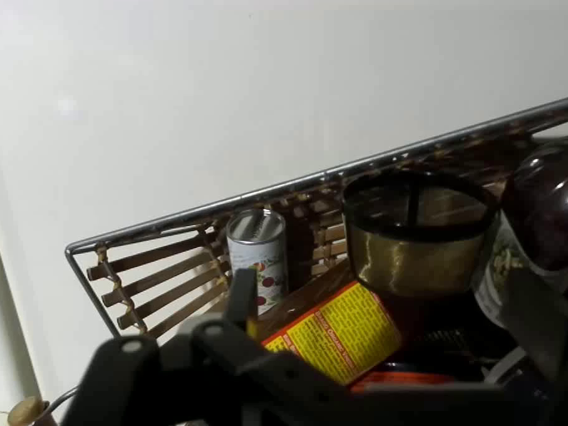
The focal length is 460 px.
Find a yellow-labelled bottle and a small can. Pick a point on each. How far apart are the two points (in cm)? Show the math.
Yellow-labelled bottle: pixel (340, 332), depth ≈ 27.9 cm
Small can: pixel (257, 257), depth ≈ 29.1 cm
Offset in the image plane ≈ 6.9 cm
Depth offset = 29.1 − 27.9 = 1.2 cm
Straight-line distance = √(offset in the image plane² + depth offset²) = √(6.9² + 1.2²) = 7.0 cm
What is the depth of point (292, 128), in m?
0.305
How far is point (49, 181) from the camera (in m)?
0.354
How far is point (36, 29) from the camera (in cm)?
30.8
